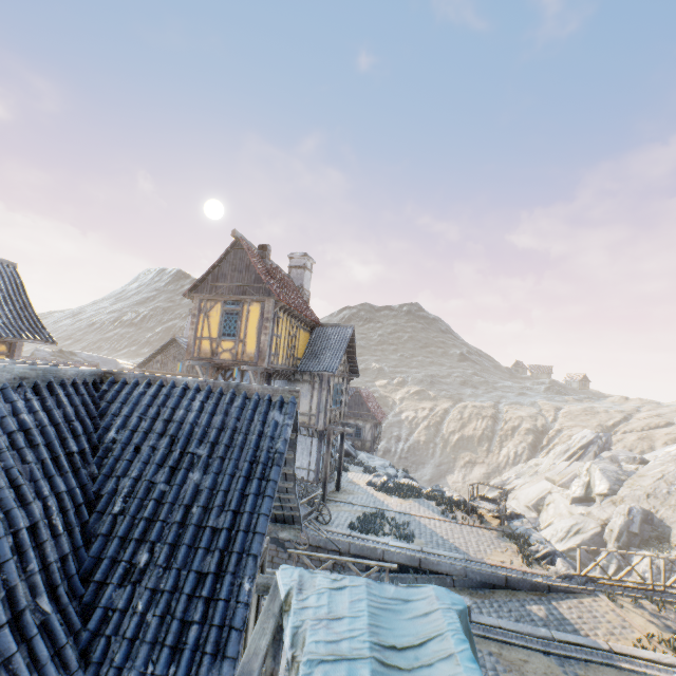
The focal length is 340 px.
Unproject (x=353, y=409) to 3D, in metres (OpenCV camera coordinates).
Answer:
(1.53, 7.13, 33.81)

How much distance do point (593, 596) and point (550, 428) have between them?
57565mm

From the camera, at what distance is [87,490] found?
3.91 m

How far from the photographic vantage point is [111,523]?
3.74 m

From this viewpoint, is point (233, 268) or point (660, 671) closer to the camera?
point (660, 671)

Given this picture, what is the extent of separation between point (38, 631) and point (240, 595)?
1.61m

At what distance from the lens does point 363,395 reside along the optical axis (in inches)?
1352

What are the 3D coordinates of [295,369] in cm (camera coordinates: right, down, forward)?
(-231, 168, 1825)

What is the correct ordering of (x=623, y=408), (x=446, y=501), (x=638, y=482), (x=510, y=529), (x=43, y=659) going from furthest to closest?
(x=623, y=408) > (x=638, y=482) > (x=446, y=501) > (x=510, y=529) > (x=43, y=659)

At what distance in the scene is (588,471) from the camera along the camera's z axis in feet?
119

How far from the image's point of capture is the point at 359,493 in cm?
2042

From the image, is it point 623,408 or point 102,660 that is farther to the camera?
point 623,408

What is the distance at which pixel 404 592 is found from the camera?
601 centimetres

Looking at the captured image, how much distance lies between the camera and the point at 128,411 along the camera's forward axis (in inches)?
187

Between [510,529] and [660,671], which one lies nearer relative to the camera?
[660,671]

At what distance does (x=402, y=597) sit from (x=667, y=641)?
33.2 ft

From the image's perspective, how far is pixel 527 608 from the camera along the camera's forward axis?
1155 centimetres

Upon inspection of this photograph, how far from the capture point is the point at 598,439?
134 feet

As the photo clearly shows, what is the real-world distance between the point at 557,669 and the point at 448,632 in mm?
6586

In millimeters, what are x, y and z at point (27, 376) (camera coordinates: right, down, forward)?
(-3687, 458, 4020)

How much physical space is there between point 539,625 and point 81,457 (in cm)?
1392

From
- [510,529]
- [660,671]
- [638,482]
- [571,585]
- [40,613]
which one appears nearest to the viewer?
[40,613]

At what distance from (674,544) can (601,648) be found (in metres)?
25.4
